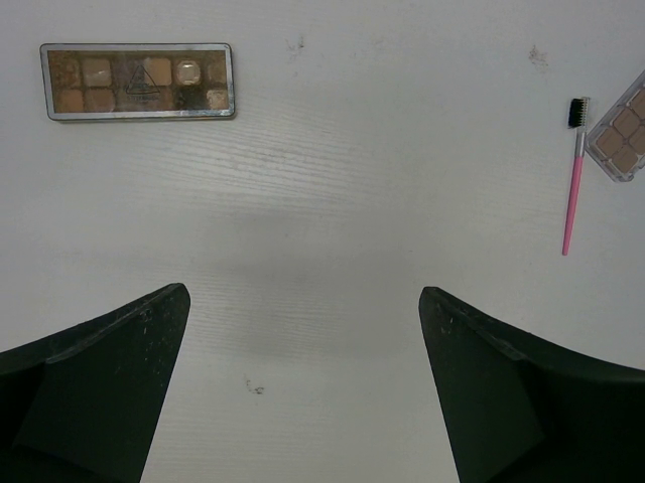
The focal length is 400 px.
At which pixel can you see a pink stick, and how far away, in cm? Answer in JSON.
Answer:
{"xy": [572, 196], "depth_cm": 33.2}

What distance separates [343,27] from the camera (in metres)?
0.294

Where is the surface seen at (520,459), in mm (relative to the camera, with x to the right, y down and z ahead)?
(40, 42, 77)

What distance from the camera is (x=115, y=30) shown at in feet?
0.904

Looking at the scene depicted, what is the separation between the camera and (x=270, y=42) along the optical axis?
0.949 feet

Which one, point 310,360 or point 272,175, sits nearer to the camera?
point 272,175

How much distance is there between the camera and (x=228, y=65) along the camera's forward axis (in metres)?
0.277

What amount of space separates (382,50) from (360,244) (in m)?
0.150

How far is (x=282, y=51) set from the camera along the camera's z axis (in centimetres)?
29.1

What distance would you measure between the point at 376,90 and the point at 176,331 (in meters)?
0.243

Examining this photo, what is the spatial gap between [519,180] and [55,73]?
357 mm

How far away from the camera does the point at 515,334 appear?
3.71 inches

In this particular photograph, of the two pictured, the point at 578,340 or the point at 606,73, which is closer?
the point at 606,73

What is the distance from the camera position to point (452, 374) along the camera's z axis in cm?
11.5

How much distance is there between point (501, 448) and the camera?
8.5 cm

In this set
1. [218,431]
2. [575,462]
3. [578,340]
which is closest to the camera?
[575,462]

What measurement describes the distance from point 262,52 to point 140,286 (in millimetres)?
198

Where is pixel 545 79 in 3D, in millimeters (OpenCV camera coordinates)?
(186, -137, 318)
